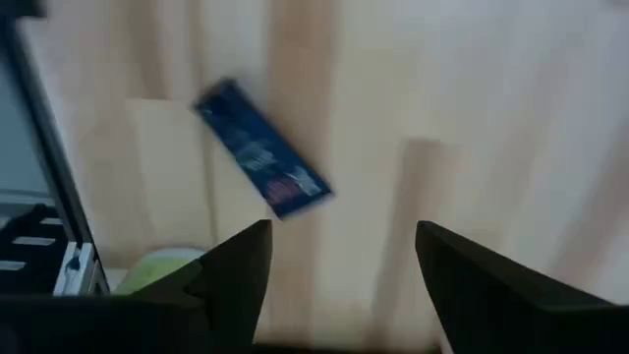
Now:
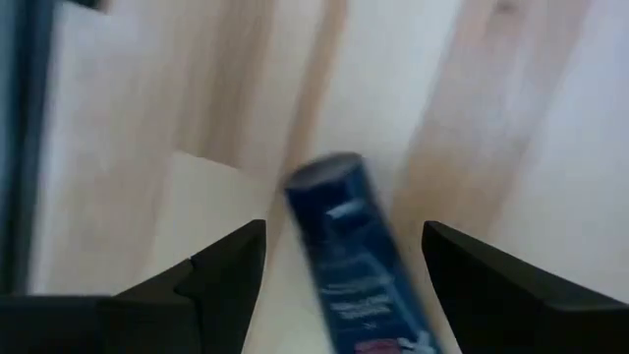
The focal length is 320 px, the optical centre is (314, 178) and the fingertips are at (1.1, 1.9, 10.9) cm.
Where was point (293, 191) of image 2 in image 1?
[201, 106]
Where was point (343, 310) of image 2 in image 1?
[252, 166]
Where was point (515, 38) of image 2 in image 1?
out of view
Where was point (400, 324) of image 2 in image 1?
[284, 166]
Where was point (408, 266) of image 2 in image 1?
[278, 131]
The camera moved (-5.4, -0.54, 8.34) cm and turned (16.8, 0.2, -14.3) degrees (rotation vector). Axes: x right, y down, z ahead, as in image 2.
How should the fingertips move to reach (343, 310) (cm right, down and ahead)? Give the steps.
In image 1: (252, 166)
Lens distortion: small
Without the rotation = (252, 166) rotated by (-16.8, -0.2, 14.3) degrees = (242, 245)
Shift in x = 242 - 343 = -101 px
Pixels from centre = 242 - 314 = -72 px
Depth = (focal length * move right - pixels from centre * move ahead) / shift = (320 * (-5.4) - (-72) * 8.34) / (-101) = (-1728 - (-600.48)) / (-101) = -1127.52 / (-101) = 11.2 cm
Right of the camera = (x - centre x) * depth / focal length = (343 - 314) * 11.2 / 320 = 1.0 cm
Down from the camera = (y - centre y) * depth / focal length = (310 - 178) * 11.2 / 320 = 4.6 cm
Offset = (right, down, depth) - fingertips = (1.0, 4.6, 11.2) - (1.1, 1.9, 10.9) = (-0.1, 2.7, 0.3) cm
Between the fingers? no
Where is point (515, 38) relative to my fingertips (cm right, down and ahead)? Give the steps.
In image 1: out of view, so can't triangulate
Depth ≈ 10.3 cm
Right of the camera = (x - centre x) * depth / focal length = (515 - 314) * 10.3 / 320 = 6.5 cm
Down from the camera = (y - centre y) * depth / focal length = (38 - 178) * 10.3 / 320 = -4.5 cm
Offset = (right, down, depth) - fingertips = (6.5, -4.5, 10.3) - (1.1, 1.9, 10.9) = (5.4, -6.4, -0.6) cm
Between the fingers? no
